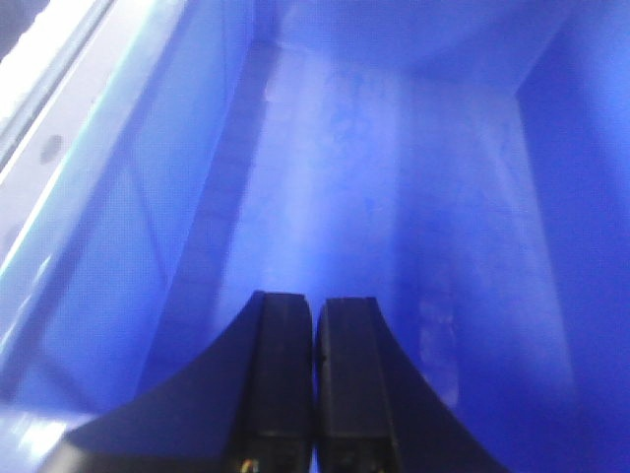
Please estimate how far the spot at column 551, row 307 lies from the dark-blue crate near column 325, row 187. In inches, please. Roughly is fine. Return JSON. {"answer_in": 8}
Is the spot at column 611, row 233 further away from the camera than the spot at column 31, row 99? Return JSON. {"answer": false}
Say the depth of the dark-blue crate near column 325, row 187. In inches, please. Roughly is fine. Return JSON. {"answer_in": 17}
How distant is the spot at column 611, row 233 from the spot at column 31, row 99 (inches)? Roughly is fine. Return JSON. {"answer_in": 20}
